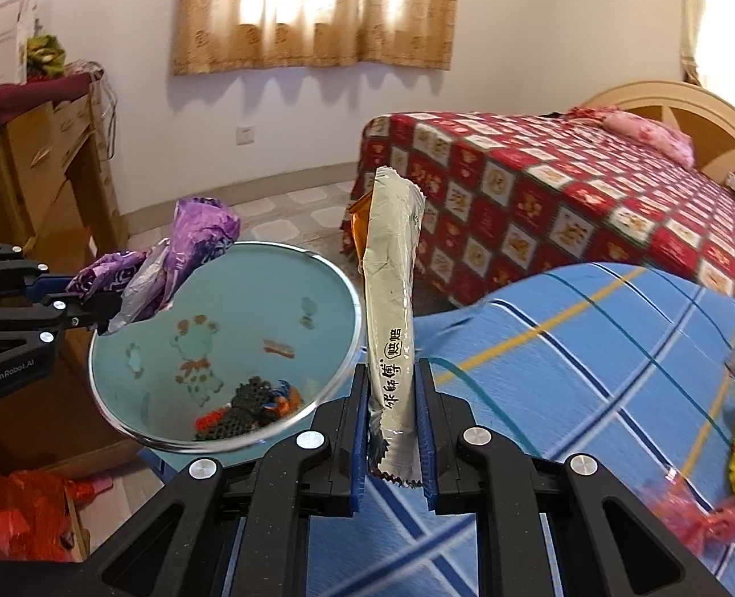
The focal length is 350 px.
### Guess how far the spot at x=105, y=208 is from the lens.
In this image, the depth of the spot at x=105, y=208 is roughly 1018mm.

### how far past the spot at x=495, y=318 is the spot at x=640, y=138, depth-wise
Taking the spot at x=495, y=318 as the reference, the spot at x=640, y=138 is farther away by 1104mm.

### whats closer to the camera the spot at x=203, y=130 or the spot at x=295, y=423
Comparing the spot at x=203, y=130 and the spot at x=295, y=423, the smaller distance from the camera belongs to the spot at x=295, y=423.

